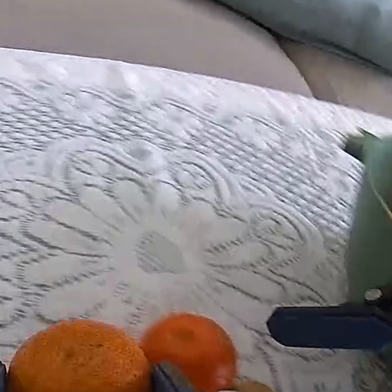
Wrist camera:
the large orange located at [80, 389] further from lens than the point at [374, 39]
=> No.
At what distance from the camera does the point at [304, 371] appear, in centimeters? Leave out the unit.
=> 25.8
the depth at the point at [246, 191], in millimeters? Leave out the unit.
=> 381
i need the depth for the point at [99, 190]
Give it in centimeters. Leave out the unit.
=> 33.1
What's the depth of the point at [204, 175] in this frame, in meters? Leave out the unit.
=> 0.381
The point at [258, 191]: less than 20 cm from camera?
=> No.
